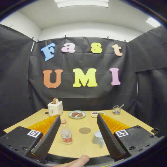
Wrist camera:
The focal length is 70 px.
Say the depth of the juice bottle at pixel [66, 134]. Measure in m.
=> 0.276m
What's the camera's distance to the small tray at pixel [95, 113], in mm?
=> 838mm
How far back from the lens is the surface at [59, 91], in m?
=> 1.042m
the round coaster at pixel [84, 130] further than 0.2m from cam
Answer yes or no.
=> yes
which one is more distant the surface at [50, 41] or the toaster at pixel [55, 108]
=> the surface at [50, 41]
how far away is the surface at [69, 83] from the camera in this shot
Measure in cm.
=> 105.9cm
